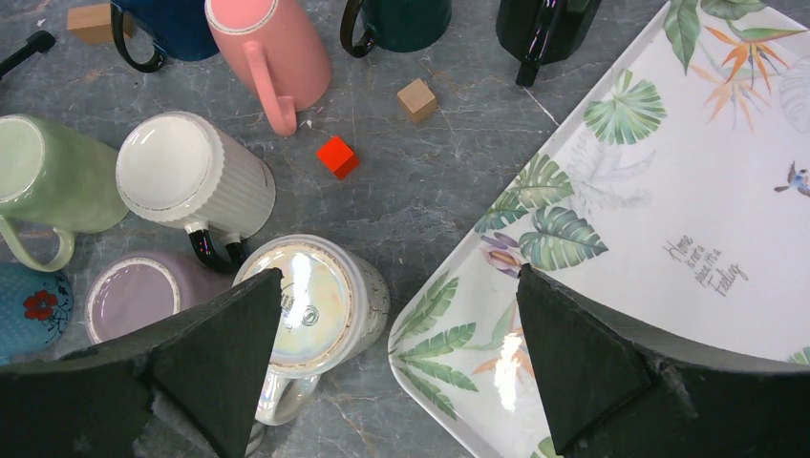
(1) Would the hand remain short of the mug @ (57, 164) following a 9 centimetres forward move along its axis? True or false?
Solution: true
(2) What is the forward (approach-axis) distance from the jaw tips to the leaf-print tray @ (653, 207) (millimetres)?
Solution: 150 millimetres along the approach axis.
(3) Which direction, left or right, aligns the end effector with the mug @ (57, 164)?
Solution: I'm going with left.
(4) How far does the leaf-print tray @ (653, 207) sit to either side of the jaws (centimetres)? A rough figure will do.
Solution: 21 centimetres to the right to line up with the leaf-print tray @ (653, 207).
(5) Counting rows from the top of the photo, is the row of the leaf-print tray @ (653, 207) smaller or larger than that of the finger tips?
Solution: The row number is smaller for the leaf-print tray @ (653, 207).
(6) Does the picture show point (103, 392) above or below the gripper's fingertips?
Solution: Point (103, 392) appears below the gripper's fingertips in the picture.
